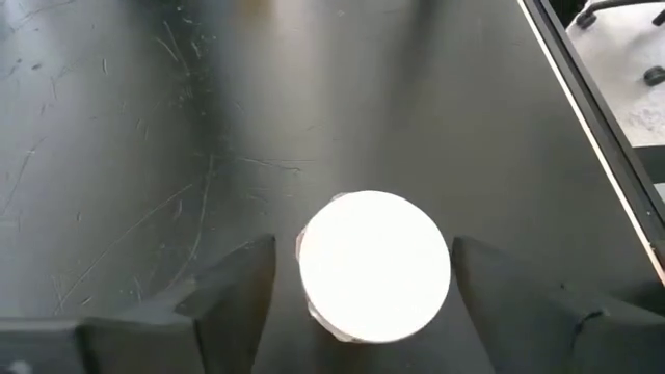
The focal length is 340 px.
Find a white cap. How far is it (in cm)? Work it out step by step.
Pixel: (374, 264)
Edge pixels: (358, 193), (391, 341)
Size in the image = √((391 − 358)² + (341 − 193)²) = 152 px
Actual size ≈ 4.4 cm
Distance = focal length × actual size ÷ size in the image = 340 × 4.4 ÷ 152 = 9.8 cm
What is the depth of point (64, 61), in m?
0.206
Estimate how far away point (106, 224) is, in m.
0.164
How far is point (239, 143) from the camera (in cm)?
18.7
